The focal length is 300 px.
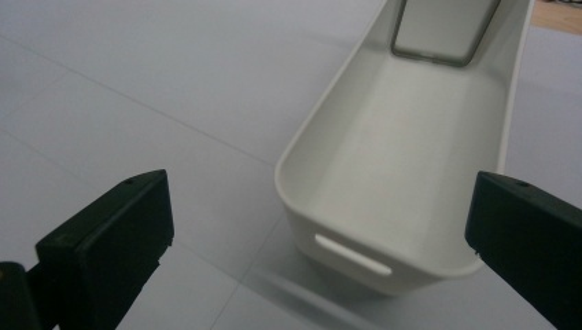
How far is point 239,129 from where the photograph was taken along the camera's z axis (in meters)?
0.283

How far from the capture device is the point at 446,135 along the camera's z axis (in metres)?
0.266

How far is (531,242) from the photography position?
0.071 m

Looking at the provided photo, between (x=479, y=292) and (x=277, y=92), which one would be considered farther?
(x=277, y=92)

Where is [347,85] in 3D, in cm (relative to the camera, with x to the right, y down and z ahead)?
(4.1, -5.6, 21.3)

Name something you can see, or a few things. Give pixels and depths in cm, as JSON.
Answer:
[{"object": "bin", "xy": [413, 157], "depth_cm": 25.5}]

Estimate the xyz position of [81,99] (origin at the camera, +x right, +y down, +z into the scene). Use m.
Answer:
(-0.222, -0.069, 0.315)

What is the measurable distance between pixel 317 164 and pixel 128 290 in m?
0.168

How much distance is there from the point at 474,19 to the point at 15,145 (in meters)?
0.451

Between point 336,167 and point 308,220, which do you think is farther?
point 336,167

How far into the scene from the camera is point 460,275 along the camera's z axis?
4.53 inches

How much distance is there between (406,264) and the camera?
12.7 cm

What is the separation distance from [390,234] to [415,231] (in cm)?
1.9

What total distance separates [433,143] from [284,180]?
0.171 m

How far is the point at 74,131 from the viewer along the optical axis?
29.2 centimetres

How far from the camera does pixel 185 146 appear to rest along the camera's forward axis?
275 millimetres

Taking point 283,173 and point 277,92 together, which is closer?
point 283,173

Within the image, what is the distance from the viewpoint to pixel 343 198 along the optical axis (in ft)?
0.777
